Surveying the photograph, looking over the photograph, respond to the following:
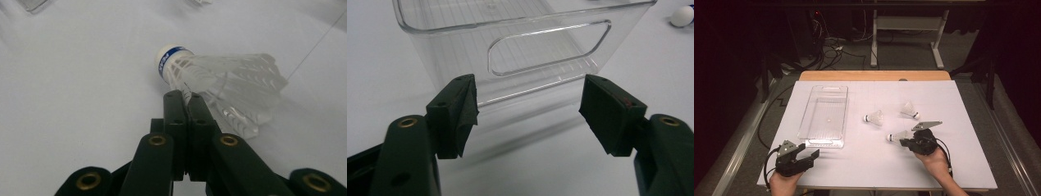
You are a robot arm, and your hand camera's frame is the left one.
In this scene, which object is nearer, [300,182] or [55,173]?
[300,182]

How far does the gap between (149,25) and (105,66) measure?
0.054 m

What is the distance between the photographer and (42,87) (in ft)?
0.572

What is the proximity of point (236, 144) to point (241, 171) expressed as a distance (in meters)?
0.014

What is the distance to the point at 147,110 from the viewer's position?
5.79 inches

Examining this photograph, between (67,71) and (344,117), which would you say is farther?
(67,71)

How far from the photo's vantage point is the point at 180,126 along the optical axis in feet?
0.259

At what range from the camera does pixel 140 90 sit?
15.6cm

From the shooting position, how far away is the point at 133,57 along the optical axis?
171 mm

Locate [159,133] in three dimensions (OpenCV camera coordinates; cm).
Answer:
(-0.5, 1.3, 7.7)

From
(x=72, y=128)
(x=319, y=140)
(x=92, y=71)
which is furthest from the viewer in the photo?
(x=92, y=71)

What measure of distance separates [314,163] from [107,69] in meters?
0.155

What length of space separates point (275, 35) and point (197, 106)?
10.6cm

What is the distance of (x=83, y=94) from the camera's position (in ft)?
0.534

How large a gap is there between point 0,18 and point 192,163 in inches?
11.12

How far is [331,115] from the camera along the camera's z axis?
12.6 cm

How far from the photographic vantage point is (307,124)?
0.414ft

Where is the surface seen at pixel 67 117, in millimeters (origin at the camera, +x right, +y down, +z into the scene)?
(-81, 15, 156)

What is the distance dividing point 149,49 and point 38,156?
4.65 inches

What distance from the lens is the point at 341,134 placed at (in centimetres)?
12.1

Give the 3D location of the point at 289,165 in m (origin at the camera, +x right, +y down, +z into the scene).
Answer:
(0.065, 0.038, 0.118)

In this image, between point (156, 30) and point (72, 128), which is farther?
point (156, 30)

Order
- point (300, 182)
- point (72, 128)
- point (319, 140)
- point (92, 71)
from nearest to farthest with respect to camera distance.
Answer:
point (300, 182) < point (319, 140) < point (72, 128) < point (92, 71)
